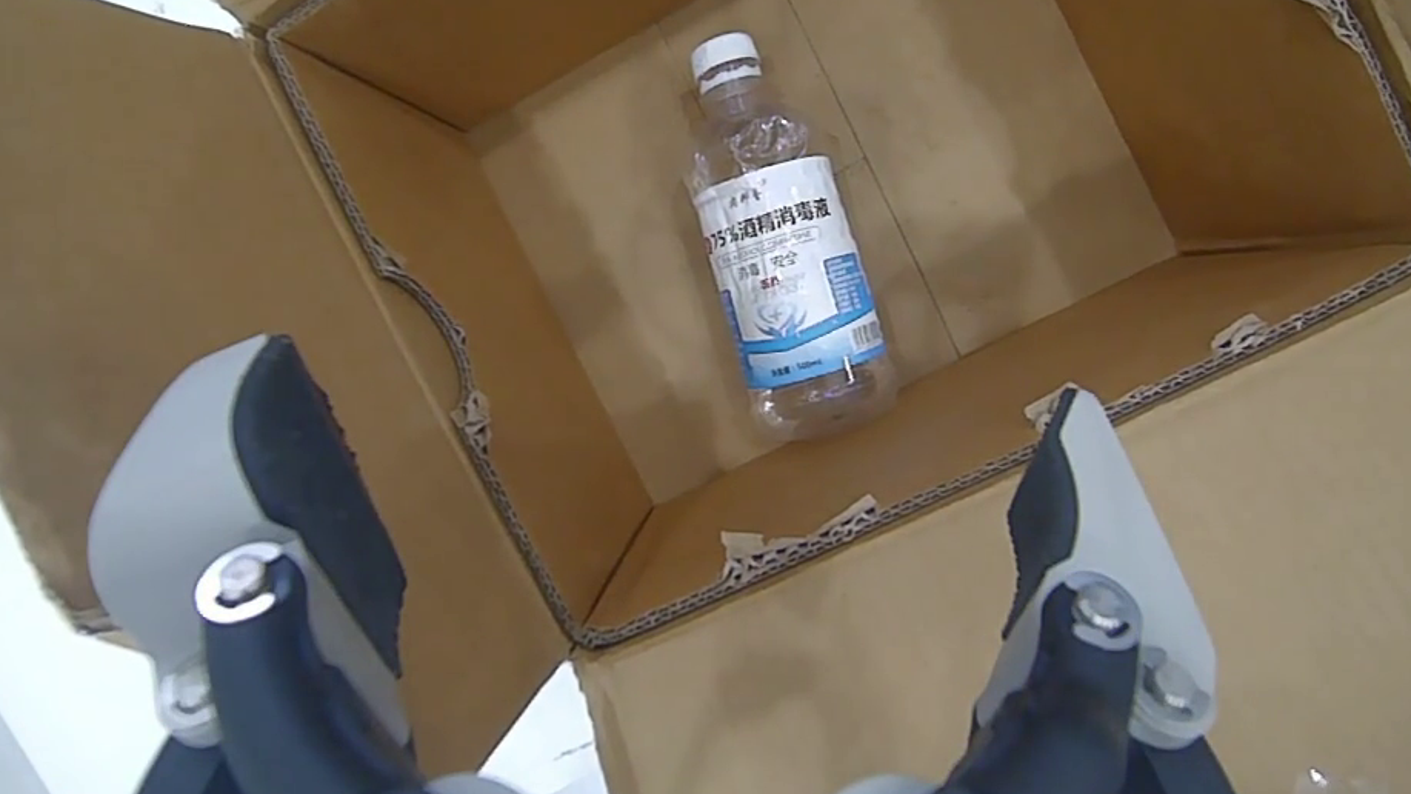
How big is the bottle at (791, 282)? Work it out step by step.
Actual span ≈ 18.1 cm
Endpoints: (720, 36), (834, 429)
Apparent span = √((834 - 720)² + (429 - 36)²) = 409 px
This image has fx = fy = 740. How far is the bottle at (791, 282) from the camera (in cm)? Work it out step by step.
Distance from the camera = focal length × actual span / apparent span = 740 × 18.1 / 409 = 32.7 cm
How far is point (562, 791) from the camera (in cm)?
42.2
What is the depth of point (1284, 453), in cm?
19.5
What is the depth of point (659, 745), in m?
0.223
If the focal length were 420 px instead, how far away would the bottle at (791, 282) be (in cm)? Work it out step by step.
Distance from the camera = focal length × actual span / apparent span = 420 × 18.1 / 409 = 18.6 cm
